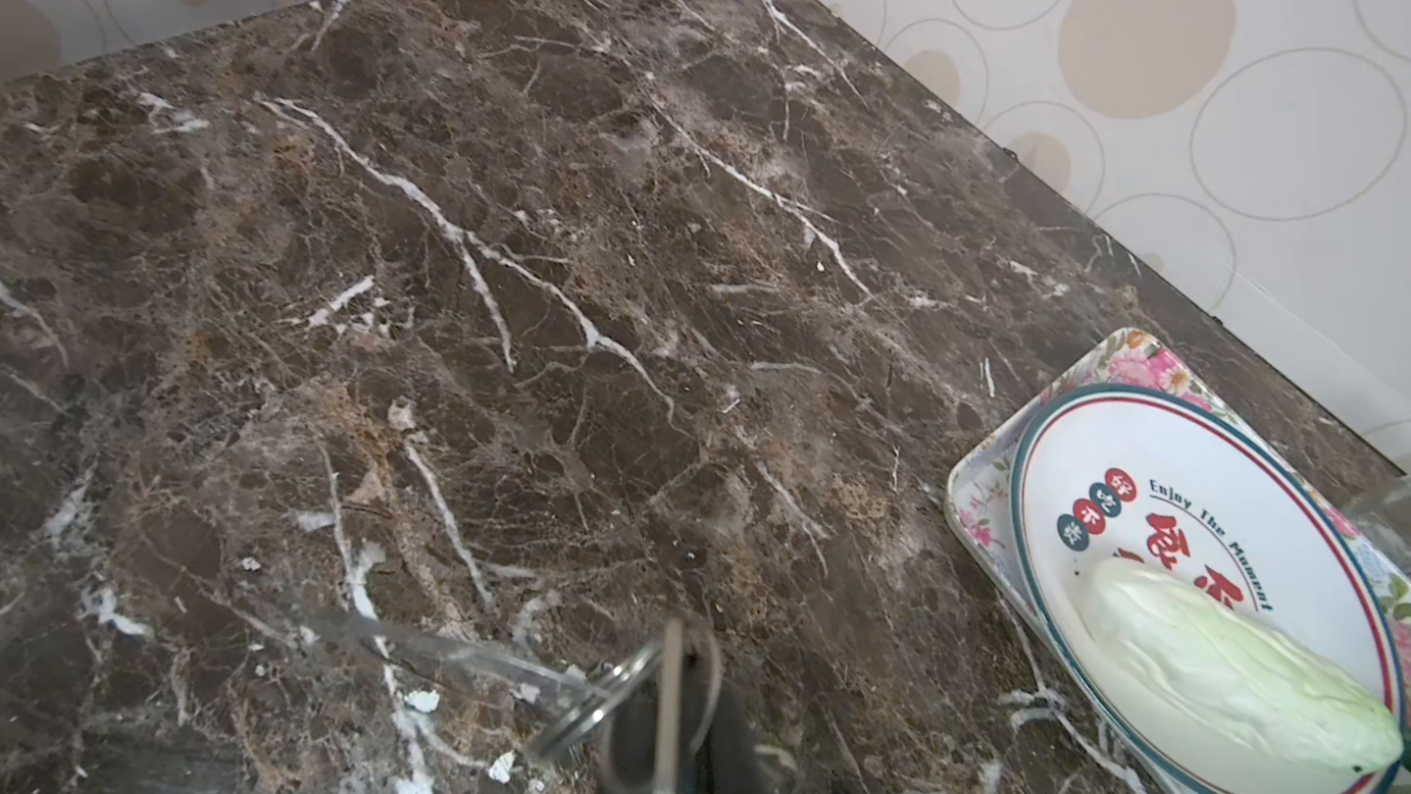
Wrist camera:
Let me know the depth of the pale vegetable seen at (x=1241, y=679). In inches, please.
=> ~10.7 in.
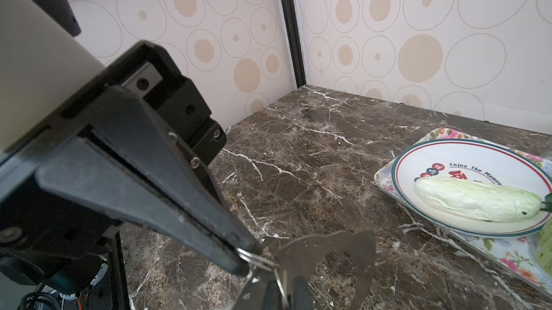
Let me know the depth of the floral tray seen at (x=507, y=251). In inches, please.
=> ~10.6 in.
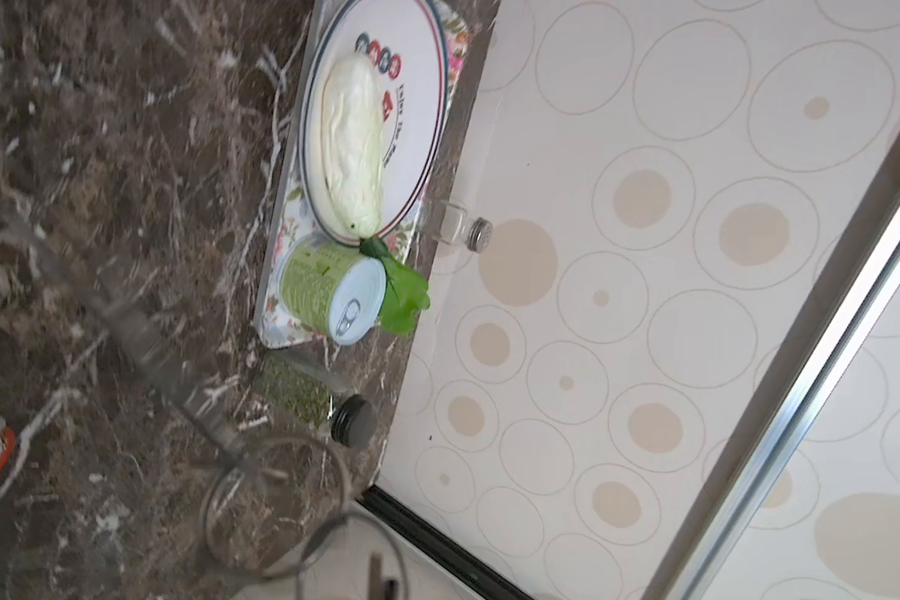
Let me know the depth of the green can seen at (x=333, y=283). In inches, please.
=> ~16.3 in.
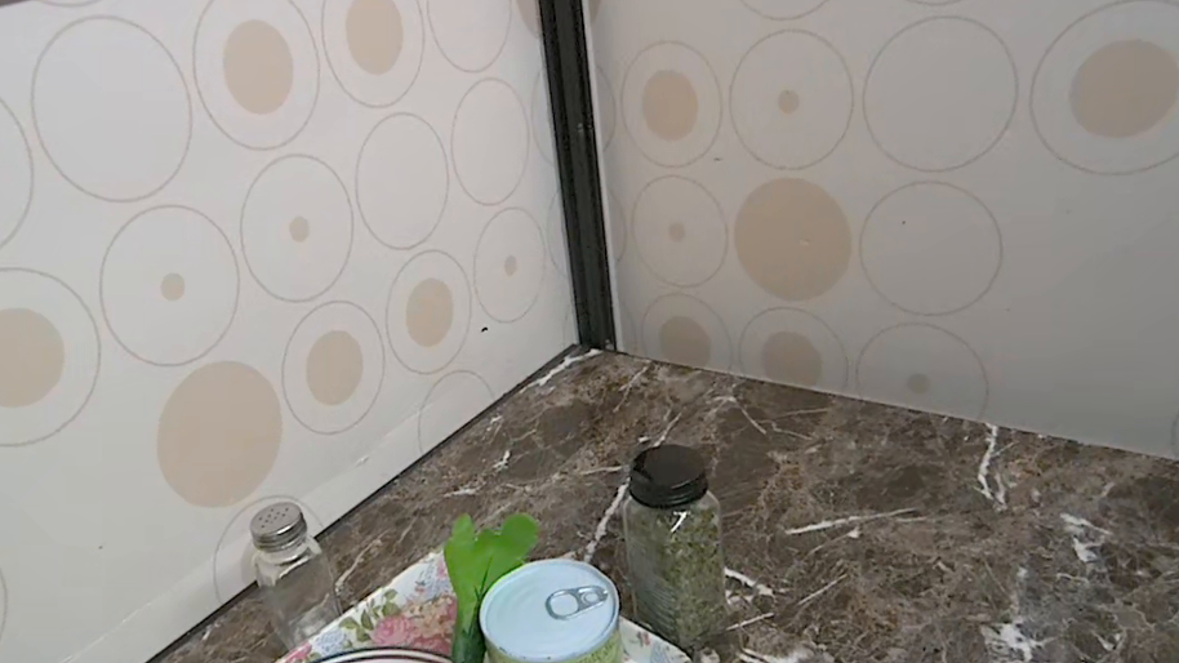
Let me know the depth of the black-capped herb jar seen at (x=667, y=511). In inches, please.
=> ~18.4 in.
